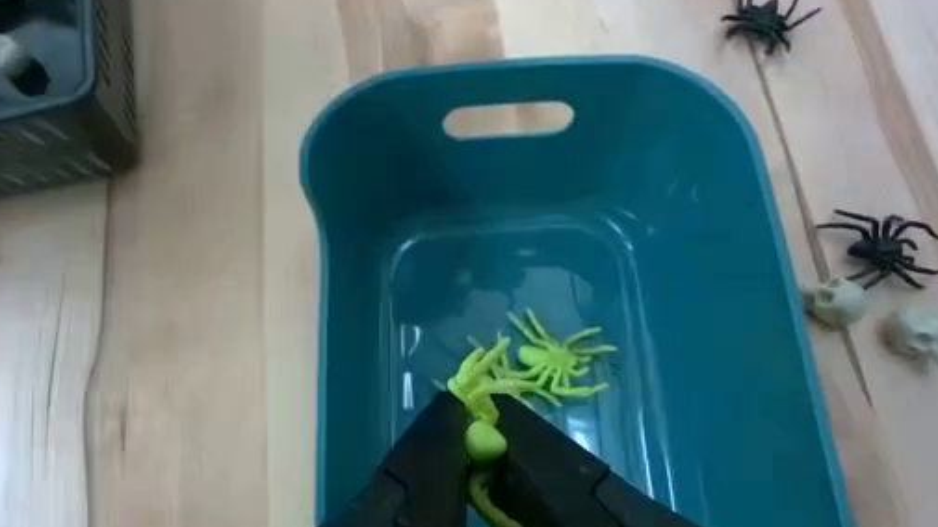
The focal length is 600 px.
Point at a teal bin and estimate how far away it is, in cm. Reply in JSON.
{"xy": [599, 225], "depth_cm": 18.4}
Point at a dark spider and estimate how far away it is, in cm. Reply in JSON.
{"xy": [881, 245], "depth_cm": 18.1}
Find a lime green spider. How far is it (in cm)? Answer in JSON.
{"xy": [558, 362], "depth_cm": 17.2}
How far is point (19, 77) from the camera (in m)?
0.22
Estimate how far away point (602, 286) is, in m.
0.18
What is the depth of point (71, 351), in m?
0.19
